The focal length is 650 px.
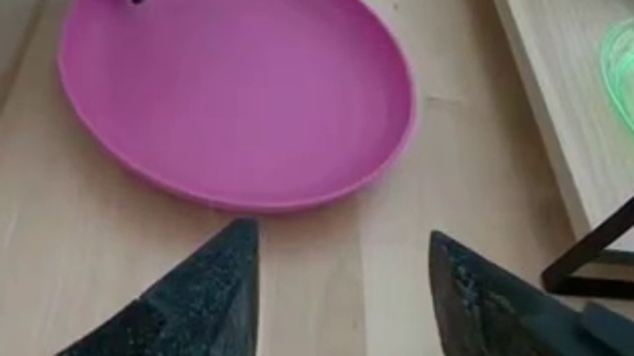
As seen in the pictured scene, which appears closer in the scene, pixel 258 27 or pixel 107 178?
pixel 107 178

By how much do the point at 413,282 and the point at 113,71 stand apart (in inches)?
7.41

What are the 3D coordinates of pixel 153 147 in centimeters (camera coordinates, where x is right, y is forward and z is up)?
(-8.1, 31.8, 1.5)

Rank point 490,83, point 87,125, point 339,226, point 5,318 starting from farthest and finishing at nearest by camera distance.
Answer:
point 490,83 → point 339,226 → point 87,125 → point 5,318

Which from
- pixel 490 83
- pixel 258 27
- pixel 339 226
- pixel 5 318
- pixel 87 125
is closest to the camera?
pixel 5 318

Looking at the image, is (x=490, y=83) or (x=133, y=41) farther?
(x=490, y=83)

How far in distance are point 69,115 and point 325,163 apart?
13.4 cm

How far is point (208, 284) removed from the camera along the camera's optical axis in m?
0.080

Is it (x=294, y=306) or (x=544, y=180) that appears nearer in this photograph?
(x=294, y=306)

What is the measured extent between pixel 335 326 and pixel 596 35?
0.832ft

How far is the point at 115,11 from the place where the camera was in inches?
13.93

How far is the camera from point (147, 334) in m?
0.067

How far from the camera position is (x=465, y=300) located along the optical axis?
0.091 m

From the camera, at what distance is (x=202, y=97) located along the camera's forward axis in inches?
13.63

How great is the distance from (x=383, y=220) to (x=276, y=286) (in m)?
0.072

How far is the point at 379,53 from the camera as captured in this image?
38.8 cm

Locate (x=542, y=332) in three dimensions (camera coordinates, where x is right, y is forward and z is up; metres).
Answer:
(0.023, 0.071, -0.016)

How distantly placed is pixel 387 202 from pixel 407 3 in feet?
0.574

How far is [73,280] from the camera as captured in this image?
0.903 ft

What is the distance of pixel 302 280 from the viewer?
309mm

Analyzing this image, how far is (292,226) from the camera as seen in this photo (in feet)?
1.062

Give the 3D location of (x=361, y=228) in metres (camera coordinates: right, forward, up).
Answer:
(0.021, 0.335, -0.025)

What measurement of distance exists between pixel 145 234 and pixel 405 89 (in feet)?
0.542
